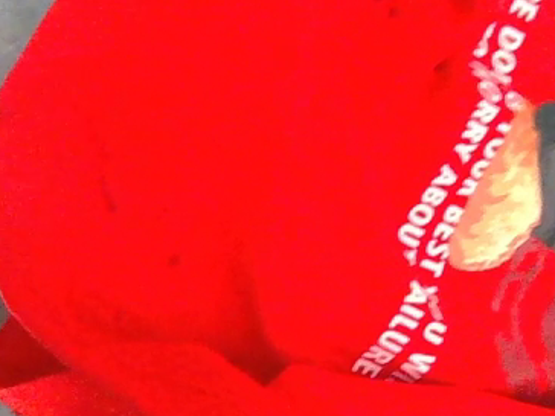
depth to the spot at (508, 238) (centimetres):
20.9
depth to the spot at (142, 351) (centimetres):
14.2
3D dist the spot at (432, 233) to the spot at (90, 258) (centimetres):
10.9
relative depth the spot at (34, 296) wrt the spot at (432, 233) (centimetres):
-5.7
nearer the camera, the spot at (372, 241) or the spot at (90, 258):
spot at (90, 258)
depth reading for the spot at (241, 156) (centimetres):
16.1
